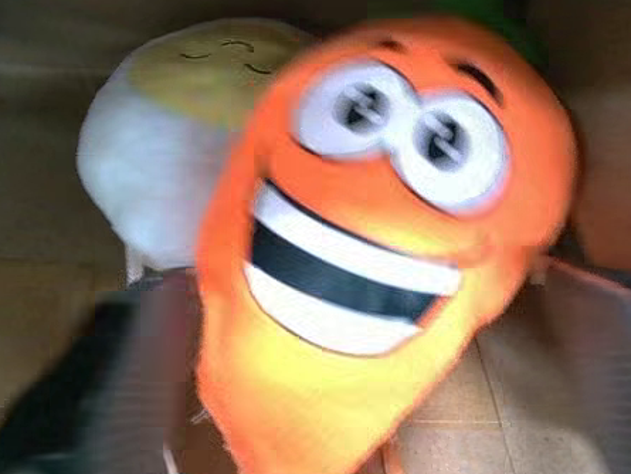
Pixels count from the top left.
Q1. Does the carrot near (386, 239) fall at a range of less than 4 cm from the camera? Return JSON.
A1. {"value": false}

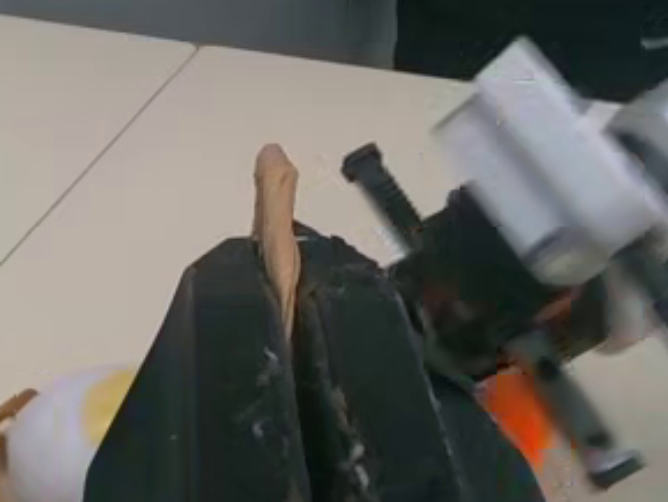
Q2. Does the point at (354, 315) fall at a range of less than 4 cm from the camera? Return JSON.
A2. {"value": false}

